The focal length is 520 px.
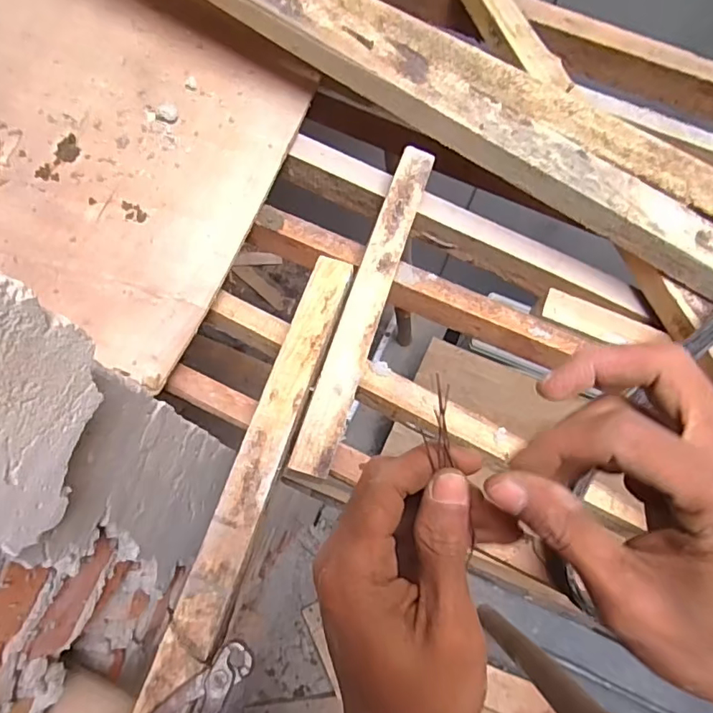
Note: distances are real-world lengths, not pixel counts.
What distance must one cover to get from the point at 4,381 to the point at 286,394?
28.9 cm

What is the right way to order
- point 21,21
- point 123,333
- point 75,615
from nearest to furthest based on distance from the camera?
point 75,615 → point 123,333 → point 21,21

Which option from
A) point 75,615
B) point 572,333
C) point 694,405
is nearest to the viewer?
point 694,405

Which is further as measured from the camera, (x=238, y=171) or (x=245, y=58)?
(x=245, y=58)

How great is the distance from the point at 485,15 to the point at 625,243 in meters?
0.369

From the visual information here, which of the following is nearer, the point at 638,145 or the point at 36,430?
the point at 36,430

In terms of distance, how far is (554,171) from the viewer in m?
0.522

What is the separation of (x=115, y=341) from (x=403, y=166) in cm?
34.6

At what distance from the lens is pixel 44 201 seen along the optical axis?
57.1 centimetres

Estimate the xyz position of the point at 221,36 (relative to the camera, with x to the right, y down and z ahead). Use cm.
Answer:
(-17.1, -40.6, 66.0)

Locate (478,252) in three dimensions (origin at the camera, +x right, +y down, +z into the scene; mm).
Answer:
(147, -126, 631)

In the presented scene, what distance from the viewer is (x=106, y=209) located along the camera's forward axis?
0.570m

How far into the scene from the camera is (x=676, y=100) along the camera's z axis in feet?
2.395

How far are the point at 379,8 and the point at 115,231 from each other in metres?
0.383

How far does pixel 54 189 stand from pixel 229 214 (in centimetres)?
19.9

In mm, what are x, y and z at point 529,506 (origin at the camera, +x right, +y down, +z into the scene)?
(60, 52, 181)

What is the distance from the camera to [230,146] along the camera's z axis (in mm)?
608

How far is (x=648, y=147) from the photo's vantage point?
0.551m

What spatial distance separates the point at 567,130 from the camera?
0.556 m

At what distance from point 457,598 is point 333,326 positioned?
340mm

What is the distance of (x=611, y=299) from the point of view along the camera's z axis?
1.951 ft

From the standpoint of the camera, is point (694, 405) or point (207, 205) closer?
point (694, 405)

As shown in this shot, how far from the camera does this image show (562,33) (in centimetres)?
71.9
